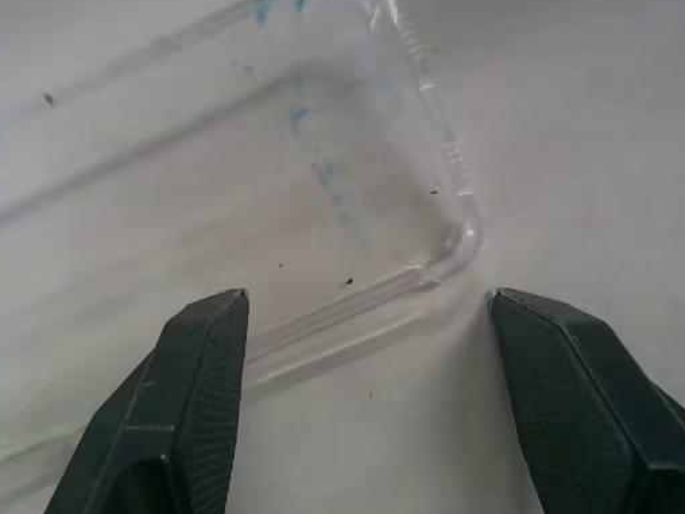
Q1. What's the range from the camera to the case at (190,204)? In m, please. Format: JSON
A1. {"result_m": 0.11}

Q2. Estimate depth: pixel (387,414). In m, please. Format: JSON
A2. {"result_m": 0.10}

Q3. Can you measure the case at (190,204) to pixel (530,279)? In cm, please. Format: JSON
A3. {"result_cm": 7}

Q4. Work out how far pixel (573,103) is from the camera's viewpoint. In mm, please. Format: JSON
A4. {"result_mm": 109}

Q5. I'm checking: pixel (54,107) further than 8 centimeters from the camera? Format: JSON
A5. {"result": true}

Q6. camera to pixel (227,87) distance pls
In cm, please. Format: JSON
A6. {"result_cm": 12}

